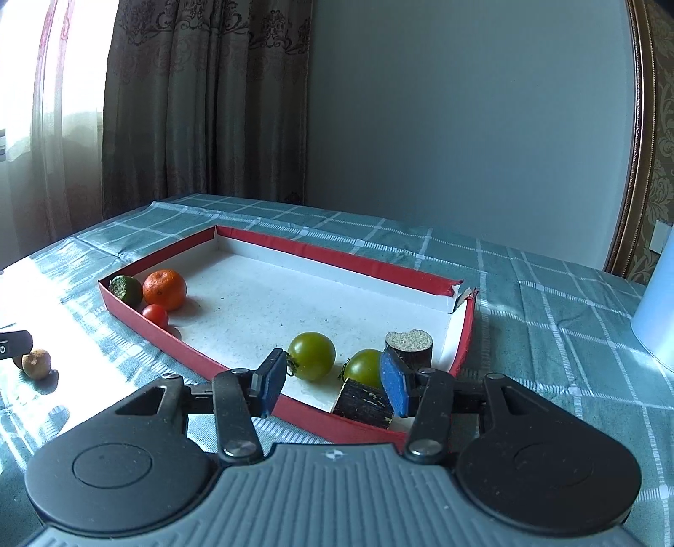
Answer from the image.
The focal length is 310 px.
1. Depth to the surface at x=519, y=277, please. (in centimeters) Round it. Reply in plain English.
Seen from the camera, the surface at x=519, y=277 lies at a depth of 40 centimeters.
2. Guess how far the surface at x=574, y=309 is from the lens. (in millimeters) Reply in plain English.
Seen from the camera, the surface at x=574, y=309 lies at a depth of 324 millimeters.
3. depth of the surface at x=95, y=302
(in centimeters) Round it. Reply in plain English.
From the viewpoint of this photo, the surface at x=95, y=302 is 27 centimeters away.
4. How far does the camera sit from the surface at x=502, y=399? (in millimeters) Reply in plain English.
From where the picture was taken, the surface at x=502, y=399 is about 71 millimeters away.
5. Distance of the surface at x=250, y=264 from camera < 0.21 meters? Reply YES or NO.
NO
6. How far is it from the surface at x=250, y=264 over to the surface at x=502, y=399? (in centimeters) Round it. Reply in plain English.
Going straight from the surface at x=250, y=264 to the surface at x=502, y=399 covers 33 centimeters.
